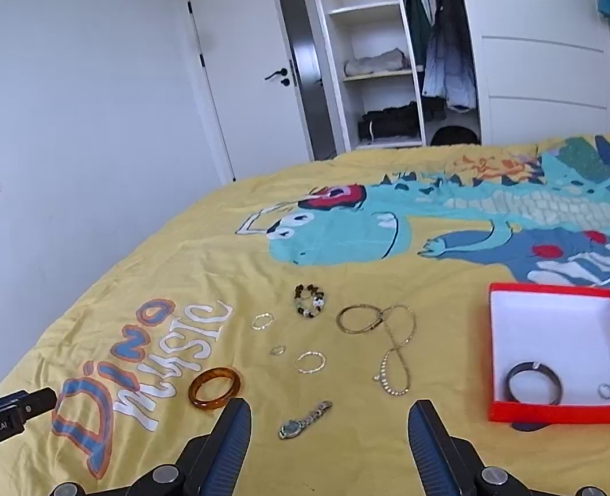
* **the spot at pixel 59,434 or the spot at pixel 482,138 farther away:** spot at pixel 482,138
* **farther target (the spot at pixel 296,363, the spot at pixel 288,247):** spot at pixel 288,247
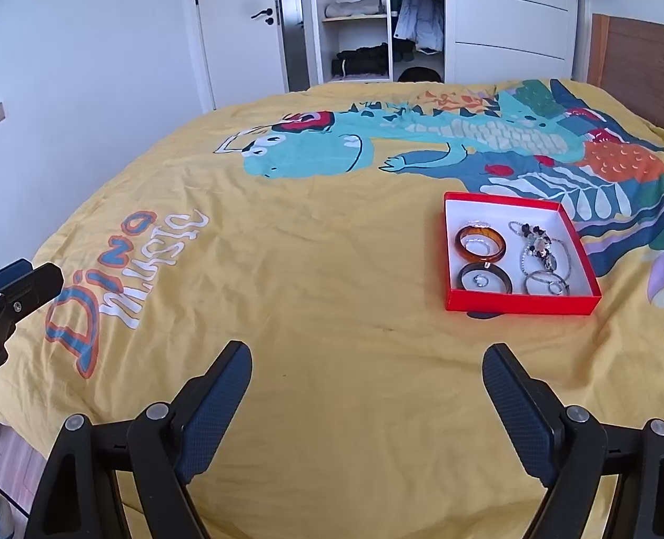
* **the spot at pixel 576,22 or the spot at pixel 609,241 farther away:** spot at pixel 576,22
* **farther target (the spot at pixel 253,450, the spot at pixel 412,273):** spot at pixel 412,273
